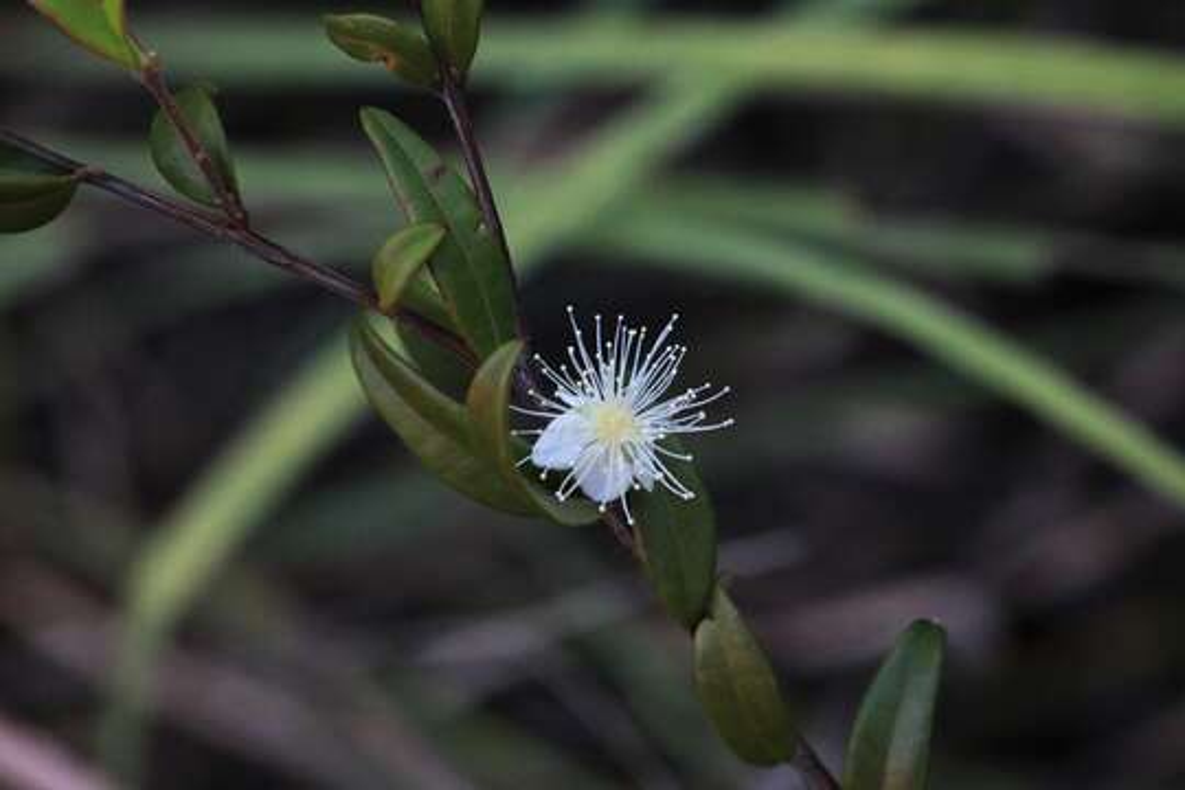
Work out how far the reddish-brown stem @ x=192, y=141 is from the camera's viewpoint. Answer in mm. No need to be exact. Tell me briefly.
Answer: 216 mm from the camera.
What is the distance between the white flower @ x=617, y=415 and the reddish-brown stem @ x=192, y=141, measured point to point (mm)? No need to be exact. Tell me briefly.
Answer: Around 46 mm, point to point.
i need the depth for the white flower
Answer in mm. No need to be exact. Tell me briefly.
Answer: Approximately 240 mm.
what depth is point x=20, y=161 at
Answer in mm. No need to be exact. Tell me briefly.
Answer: About 217 mm from the camera.
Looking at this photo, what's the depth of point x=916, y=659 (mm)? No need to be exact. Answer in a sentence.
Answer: That's 231 mm.
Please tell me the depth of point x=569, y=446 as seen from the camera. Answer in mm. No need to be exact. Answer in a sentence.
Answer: It's about 227 mm away.
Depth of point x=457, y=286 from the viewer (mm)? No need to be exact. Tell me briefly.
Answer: Roughly 220 mm from the viewpoint.
